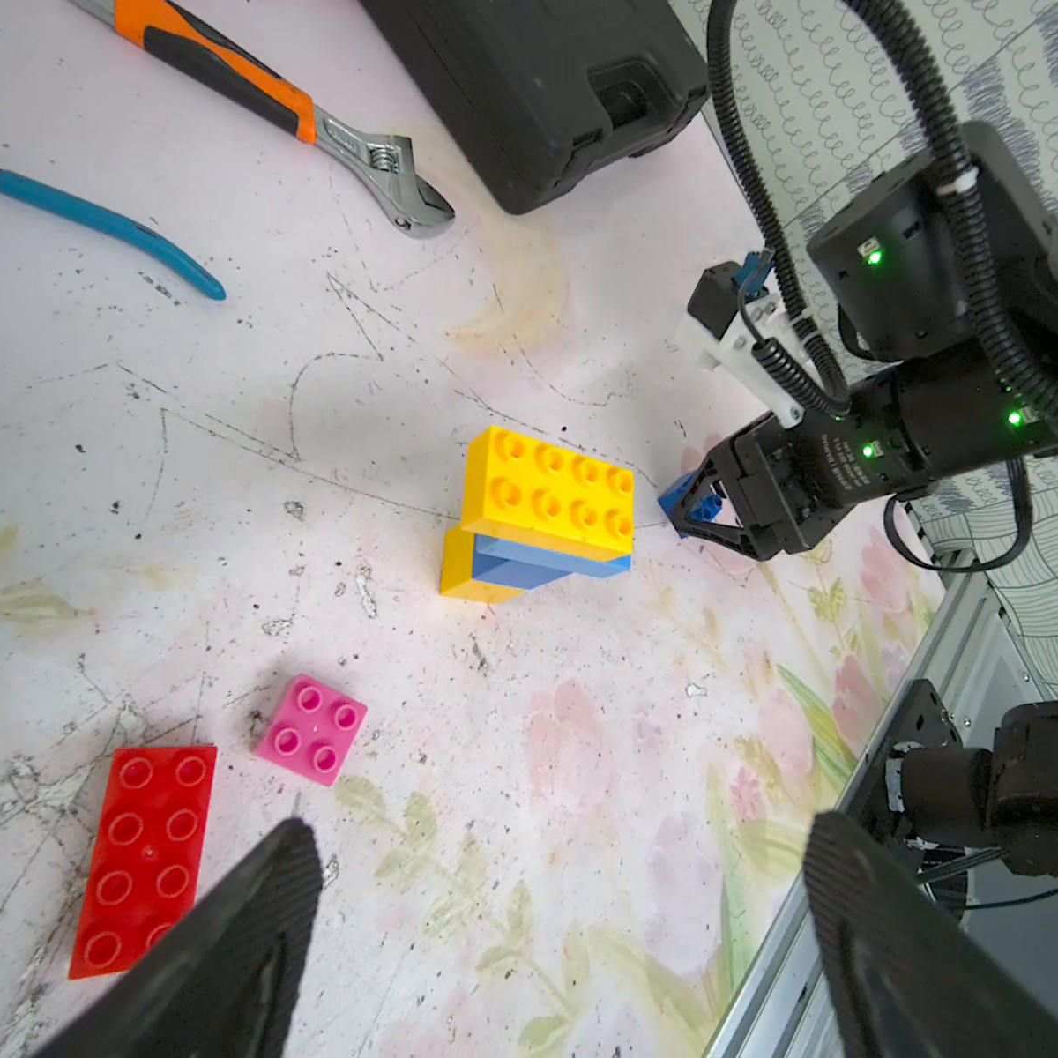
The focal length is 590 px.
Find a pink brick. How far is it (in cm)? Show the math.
Position in the image: (312, 732)
Endpoints: (276, 713), (350, 748)
Size in pixels = √((350 - 276)² + (748 - 713)²) = 82 px
Actual size ≈ 3.2 cm
Distance from the camera = focal length · actual size / size in pixels = 590 · 3.2 / 82 = 23.0 cm
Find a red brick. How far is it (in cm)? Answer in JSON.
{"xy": [146, 859], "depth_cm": 20.0}
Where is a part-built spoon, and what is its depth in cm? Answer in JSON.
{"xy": [548, 513], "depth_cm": 20.8}
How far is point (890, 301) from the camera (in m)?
0.235
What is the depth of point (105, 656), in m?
0.223
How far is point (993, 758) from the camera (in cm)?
38.4
